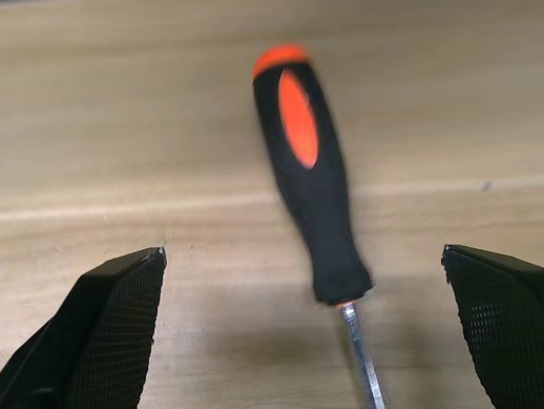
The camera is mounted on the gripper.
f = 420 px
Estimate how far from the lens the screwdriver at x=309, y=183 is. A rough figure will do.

It's roughly 14 cm from the lens.

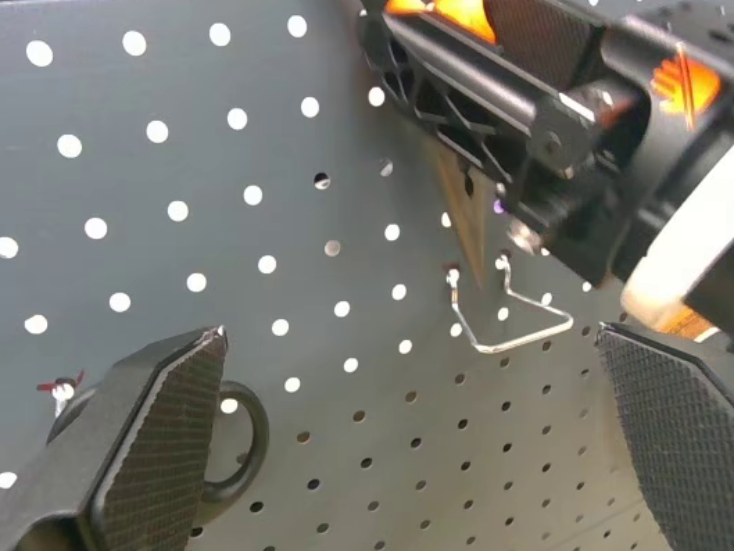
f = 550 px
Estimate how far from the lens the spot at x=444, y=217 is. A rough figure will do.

It's roughly 21 cm from the lens.

